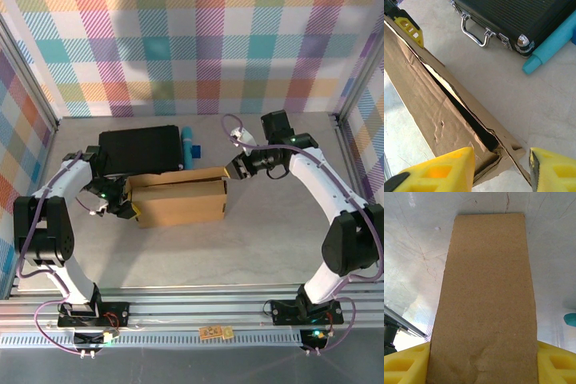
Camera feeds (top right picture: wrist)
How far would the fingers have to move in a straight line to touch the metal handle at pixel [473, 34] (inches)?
14.4 inches.
